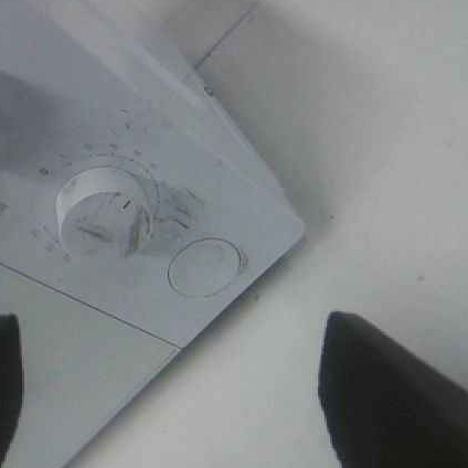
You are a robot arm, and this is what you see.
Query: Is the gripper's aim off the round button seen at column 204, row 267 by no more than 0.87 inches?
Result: no
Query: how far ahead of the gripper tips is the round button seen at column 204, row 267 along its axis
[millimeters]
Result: 132 millimeters
